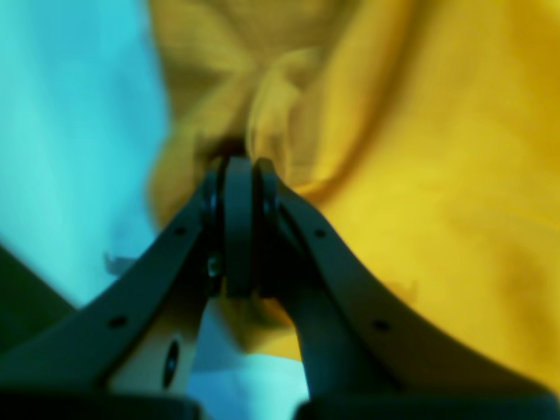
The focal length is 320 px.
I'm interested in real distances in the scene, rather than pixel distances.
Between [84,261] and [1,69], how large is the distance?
0.13 meters

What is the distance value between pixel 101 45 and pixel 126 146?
0.06 metres

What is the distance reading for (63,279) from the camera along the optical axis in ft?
0.68

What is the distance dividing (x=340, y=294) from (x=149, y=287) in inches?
1.53

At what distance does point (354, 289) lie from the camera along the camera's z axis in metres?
0.07

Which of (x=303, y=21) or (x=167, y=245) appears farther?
(x=303, y=21)

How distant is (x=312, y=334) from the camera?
0.08 m

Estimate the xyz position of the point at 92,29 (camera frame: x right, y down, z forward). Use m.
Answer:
(-0.101, -0.098, 0.163)

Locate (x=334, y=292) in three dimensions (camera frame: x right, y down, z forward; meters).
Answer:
(0.011, 0.016, 0.065)

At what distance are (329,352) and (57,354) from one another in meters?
0.05

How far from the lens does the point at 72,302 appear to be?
0.21 m

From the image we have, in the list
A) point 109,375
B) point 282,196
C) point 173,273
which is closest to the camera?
point 109,375

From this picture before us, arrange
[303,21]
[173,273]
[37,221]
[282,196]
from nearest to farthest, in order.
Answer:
[173,273]
[282,196]
[303,21]
[37,221]

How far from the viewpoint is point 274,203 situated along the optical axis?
0.09m

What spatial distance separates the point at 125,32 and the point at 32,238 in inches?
5.92

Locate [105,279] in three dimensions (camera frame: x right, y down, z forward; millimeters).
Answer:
(-116, 46, 202)

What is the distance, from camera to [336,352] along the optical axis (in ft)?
0.22

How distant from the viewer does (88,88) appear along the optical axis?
0.17 meters

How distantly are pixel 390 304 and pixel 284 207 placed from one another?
1.58 inches

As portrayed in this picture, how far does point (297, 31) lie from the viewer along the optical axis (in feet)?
0.46

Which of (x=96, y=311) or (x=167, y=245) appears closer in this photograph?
(x=96, y=311)

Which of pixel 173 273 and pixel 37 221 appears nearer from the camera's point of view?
pixel 173 273

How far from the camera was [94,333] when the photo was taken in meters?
0.05
